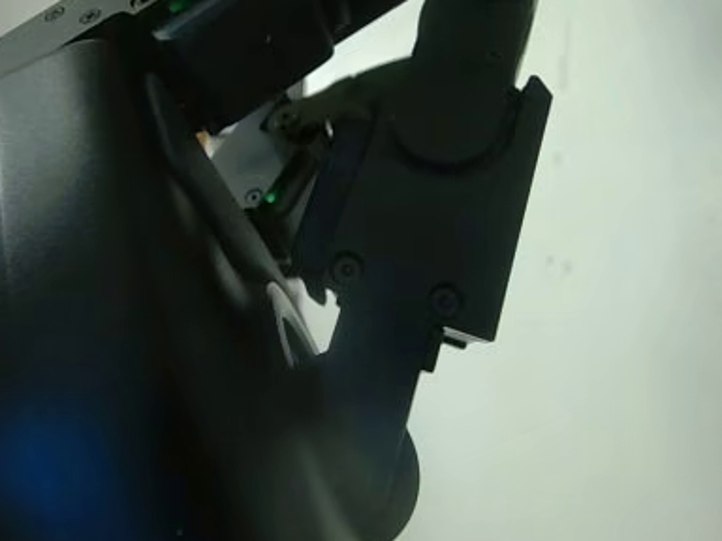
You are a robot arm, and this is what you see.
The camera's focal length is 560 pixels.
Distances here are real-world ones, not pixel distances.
* **line length point 719,453 to point 704,153:** 9.4 cm.
* **line length point 709,27 to point 704,29:** 0.2 cm.
* **point 719,453 depth (from camera):** 19.1 cm.
